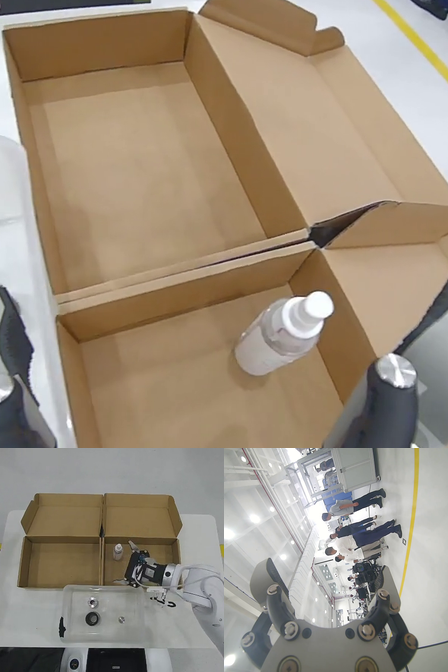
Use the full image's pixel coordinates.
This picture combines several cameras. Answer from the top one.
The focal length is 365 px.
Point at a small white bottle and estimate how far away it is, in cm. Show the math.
Location: (281, 336)
Edges: (264, 309), (305, 355)
Apparent size = sqrt((305 - 264)**2 + (355 - 309)**2) = 62 px
Physical size ~ 4.0 cm
Depth = focal length * physical size / apparent size = 365 * 4.0 / 62 = 23.5 cm
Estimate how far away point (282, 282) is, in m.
0.353
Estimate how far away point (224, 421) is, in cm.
29.8
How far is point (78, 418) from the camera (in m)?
0.225
